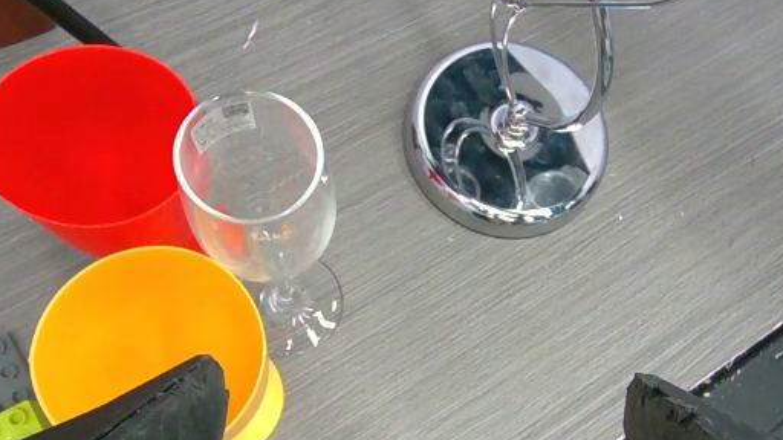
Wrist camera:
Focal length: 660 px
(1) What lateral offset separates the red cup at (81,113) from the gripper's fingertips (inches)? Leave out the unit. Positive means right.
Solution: -6.2
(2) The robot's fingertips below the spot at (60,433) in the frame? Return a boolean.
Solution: false
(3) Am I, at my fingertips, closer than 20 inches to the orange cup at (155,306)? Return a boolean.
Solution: true
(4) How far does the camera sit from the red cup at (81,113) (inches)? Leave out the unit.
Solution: 11.7
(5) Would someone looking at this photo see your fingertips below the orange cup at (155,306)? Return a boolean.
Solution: true
